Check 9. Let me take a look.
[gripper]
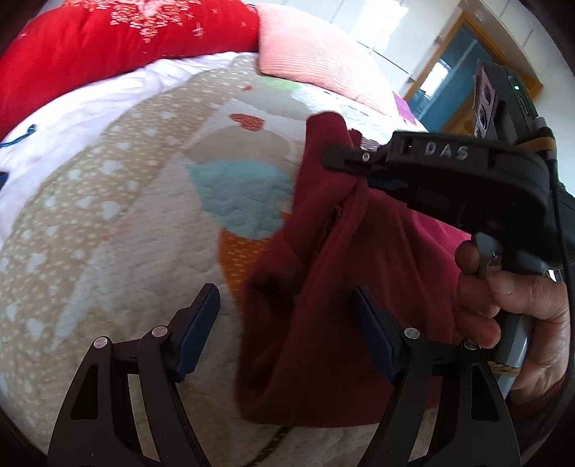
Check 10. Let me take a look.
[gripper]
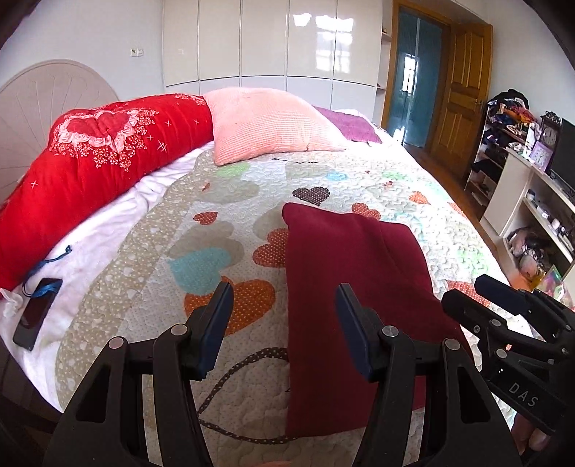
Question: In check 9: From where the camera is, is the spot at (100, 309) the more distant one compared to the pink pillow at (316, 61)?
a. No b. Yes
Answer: a

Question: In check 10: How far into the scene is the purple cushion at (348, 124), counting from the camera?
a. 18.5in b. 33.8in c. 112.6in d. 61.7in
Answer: b

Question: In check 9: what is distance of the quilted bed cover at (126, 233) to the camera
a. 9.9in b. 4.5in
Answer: b

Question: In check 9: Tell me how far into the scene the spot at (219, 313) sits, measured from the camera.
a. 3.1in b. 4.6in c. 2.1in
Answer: b

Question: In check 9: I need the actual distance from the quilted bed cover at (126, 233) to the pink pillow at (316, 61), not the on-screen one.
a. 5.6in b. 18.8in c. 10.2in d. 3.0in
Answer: b

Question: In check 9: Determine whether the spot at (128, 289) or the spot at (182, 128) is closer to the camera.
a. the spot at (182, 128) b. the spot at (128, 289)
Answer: b

